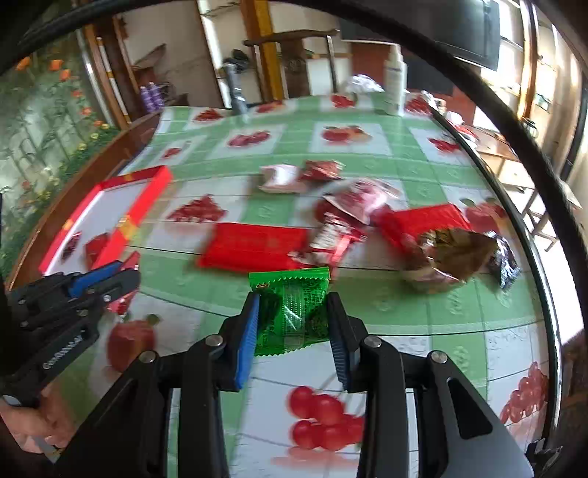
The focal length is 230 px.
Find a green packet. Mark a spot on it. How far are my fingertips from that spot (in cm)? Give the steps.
Where the fingertips would meet: at (293, 305), depth: about 12.9 cm
Green packet: at (293, 317), depth: about 10.8 cm
Ahead = object depth - fingertip depth = 10.8 - 12.9 = -2.1 cm
Right of the fingertips: about 0.0 cm
Down from the fingertips: about 0.1 cm
Total distance = sqrt(ahead^2 + right^2 + down^2) = sqrt((-2.1)^2 + 0.0^2 + 0.1^2) = 2.1 cm
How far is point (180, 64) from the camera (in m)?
1.158
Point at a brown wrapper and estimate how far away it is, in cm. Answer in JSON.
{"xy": [444, 257], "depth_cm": 14.2}
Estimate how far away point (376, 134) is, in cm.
35.5
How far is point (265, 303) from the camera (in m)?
0.111
